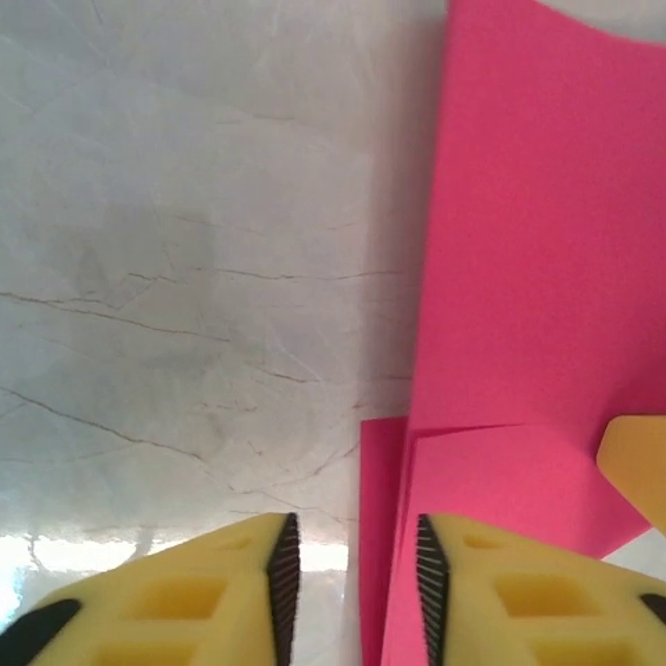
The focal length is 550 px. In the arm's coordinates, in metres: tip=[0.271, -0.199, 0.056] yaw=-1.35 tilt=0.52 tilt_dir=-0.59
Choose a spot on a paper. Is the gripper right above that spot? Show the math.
Paper: pixel (611, 276)
Where the gripper would land: (290, 467)
Offset right in the picture ≈ 0.088 m
Offset up in the picture ≈ 0.045 m
Picture right, in the arm's axes = (cos(yaw), sin(yaw)) = (cos(-1.35), sin(-1.35)) = (0.219, -0.976)
Picture up, in the arm's axes = (-sin(yaw), cos(yaw)) = (0.976, 0.219)
Move = offset right × picture right + offset up × picture up = 0.088 × (0.219, -0.976) + 0.045 × (0.976, 0.219) = (0.063, -0.076) m
Target = tip + move = (0.271, -0.199) + (0.063, -0.076) = (0.334, -0.275) m
Distance to move = √(0.063² + (-0.076)²) = 0.099 m
Lined up (within 0.02 m)? 0.099 ≥ 0.02, so no
